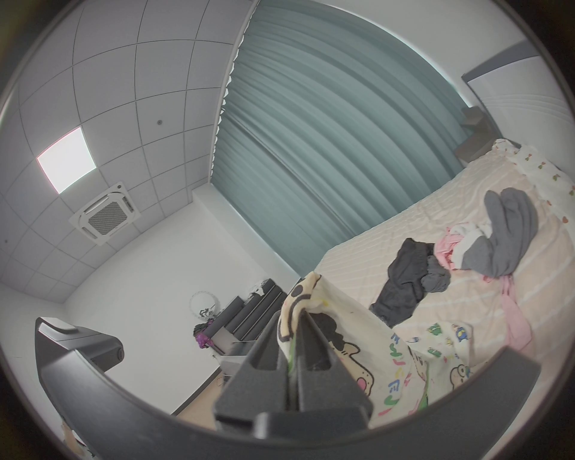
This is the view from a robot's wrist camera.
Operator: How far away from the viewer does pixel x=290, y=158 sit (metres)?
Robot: Looks like 1.729 metres.
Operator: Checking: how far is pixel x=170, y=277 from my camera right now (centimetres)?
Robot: 237.8 centimetres from the camera.
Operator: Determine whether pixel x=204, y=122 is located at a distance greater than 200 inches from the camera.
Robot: no
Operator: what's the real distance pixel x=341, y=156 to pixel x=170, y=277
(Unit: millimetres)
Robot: roughly 3289 millimetres
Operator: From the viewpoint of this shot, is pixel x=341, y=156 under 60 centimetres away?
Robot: no
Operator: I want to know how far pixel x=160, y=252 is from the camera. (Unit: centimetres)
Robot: Approximately 245.6 centimetres.
